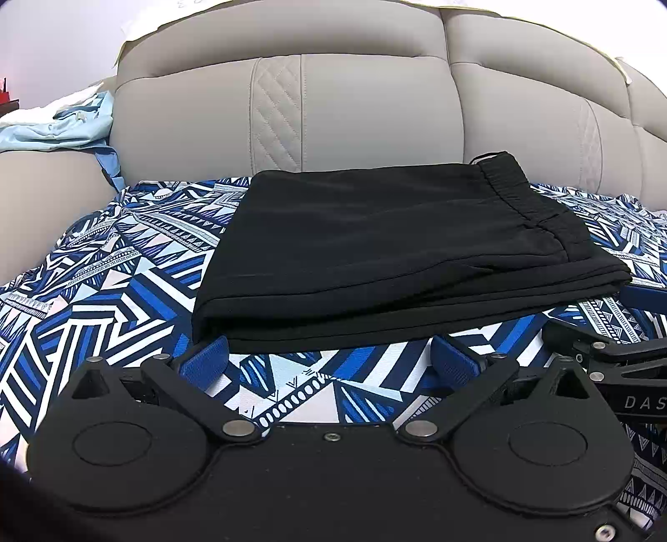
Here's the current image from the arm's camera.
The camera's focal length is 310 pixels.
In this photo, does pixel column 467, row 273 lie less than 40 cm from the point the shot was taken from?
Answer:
Yes.
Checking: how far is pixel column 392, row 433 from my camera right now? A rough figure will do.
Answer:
0.06 m or so.
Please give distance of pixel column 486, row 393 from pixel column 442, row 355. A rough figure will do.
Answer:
It comes to 0.05 m.
